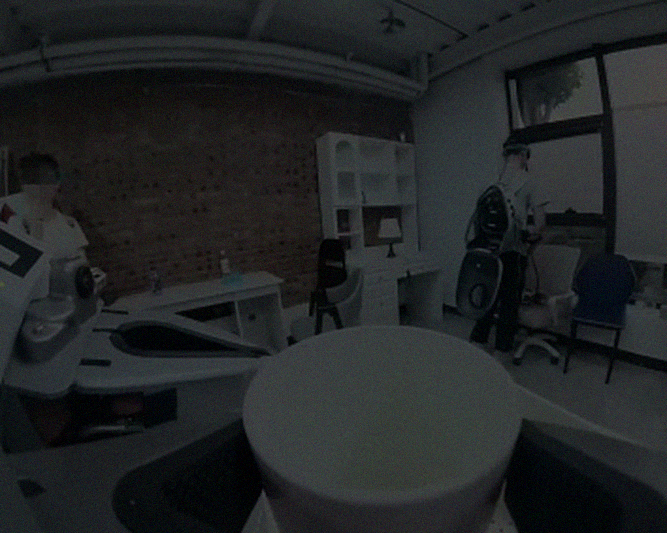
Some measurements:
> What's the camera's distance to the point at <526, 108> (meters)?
approx. 2.16m
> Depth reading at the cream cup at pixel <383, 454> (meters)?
approx. 0.07m
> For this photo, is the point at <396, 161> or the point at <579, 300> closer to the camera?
the point at <579, 300>
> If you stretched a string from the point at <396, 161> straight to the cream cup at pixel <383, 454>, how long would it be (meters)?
approx. 3.09m
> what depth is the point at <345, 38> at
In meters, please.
approx. 2.37m
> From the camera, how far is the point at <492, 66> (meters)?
approx. 2.14m
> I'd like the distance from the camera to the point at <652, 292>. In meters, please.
approx. 1.36m
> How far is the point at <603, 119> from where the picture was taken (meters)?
approx. 1.50m
